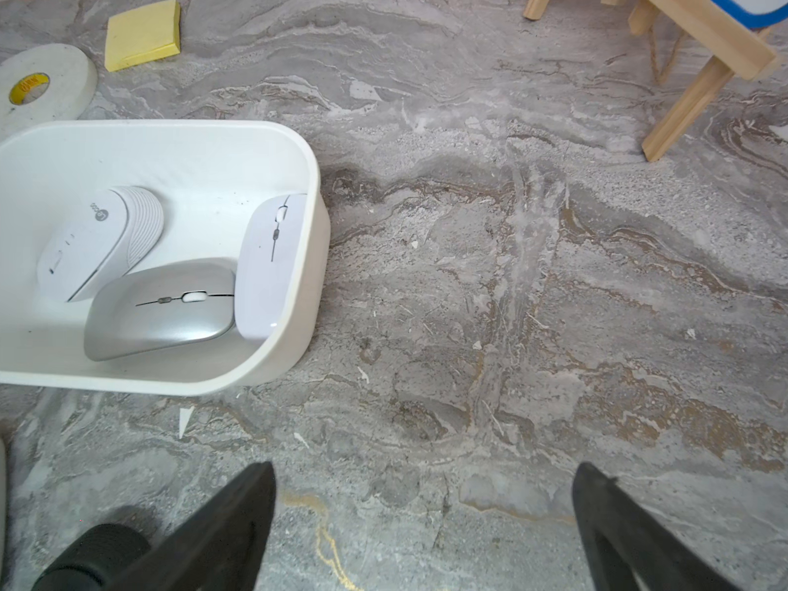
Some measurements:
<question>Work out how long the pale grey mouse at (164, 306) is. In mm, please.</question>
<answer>108 mm.</answer>
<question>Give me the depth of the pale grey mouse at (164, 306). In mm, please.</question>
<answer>235 mm.</answer>
